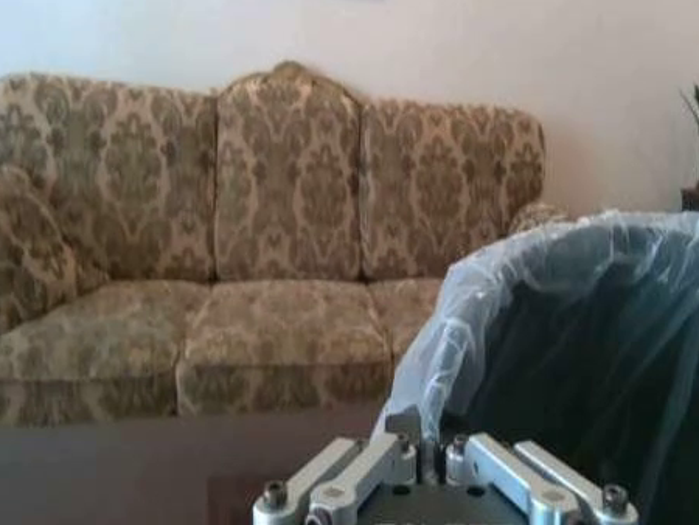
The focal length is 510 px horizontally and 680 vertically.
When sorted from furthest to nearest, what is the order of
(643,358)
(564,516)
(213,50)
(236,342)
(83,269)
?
(213,50)
(83,269)
(236,342)
(643,358)
(564,516)

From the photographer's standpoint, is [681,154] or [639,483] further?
[681,154]

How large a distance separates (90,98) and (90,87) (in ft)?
0.105

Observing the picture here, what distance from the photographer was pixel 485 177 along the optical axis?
6.342ft

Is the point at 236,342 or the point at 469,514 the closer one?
the point at 469,514

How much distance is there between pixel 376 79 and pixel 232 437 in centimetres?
151.9

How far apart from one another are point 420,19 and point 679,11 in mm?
1268

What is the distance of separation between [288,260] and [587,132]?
58.27 inches

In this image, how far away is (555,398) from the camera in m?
0.242

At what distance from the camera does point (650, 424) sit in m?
0.238

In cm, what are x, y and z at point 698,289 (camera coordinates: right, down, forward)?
(16.3, 1.0, 22.0)

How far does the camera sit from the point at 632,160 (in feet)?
7.649

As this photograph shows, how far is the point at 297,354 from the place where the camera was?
1.344m

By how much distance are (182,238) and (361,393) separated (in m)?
0.864

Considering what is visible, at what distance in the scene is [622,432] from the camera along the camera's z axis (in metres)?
0.242

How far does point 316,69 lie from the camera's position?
84.50 inches

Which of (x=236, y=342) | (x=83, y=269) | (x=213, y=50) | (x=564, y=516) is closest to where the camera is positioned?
(x=564, y=516)

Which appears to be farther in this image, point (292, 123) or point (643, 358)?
point (292, 123)

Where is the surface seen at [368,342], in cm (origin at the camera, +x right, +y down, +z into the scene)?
(5.4, 16.4, 139.8)

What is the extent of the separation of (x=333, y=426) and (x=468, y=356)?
2.552 ft

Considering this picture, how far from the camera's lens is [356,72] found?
216.1cm

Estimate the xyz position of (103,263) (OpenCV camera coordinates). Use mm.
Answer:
(-840, 1, 1817)

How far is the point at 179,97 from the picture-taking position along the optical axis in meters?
1.885
